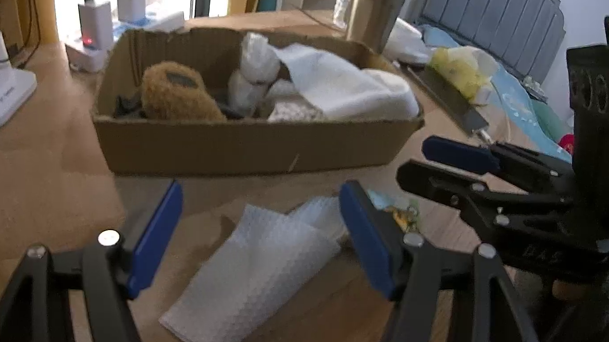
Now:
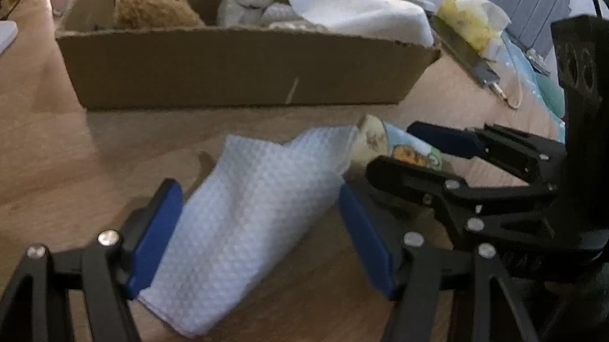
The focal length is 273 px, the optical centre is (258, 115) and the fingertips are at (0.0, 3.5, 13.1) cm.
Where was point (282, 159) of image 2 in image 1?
[290, 228]
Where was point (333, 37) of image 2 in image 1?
[328, 124]
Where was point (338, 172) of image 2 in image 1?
[334, 239]
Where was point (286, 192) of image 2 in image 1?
[291, 253]
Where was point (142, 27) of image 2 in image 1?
[170, 118]
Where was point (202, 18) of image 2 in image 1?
[217, 101]
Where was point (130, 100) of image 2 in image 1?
[155, 169]
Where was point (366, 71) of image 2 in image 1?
[357, 145]
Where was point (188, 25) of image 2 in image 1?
[209, 116]
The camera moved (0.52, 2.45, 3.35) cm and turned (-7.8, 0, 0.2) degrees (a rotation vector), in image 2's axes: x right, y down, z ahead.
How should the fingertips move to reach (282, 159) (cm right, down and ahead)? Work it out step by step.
In image 1: (290, 228)
Lens distortion: too large to triangulate
Depth by eye ≈ 12.7 cm
Right of the camera = (x − centre x) × depth / focal length = (282 − 258) × 12.7 / 273 = 1.1 cm
Down from the camera = (y − centre y) × depth / focal length = (159 − 115) × 12.7 / 273 = 2.0 cm
Offset = (right, down, depth) − fingertips = (1.1, 2.0, 12.7) − (0.0, 3.5, 13.1) = (1.1, -1.5, -0.4) cm
Is that point where the fingertips would close? maybe
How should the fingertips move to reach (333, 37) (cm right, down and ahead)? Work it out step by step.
In image 1: (328, 124)
Lens distortion: too large to triangulate
Depth by eye ≈ 14.1 cm
Right of the camera ≈ 4.1 cm
Down from the camera ≈ -4.3 cm
Offset = (right, down, depth) − fingertips = (4.1, -4.3, 14.1) − (0.0, 3.5, 13.1) = (4.1, -7.8, 1.0) cm
Is that point where the fingertips would close? no
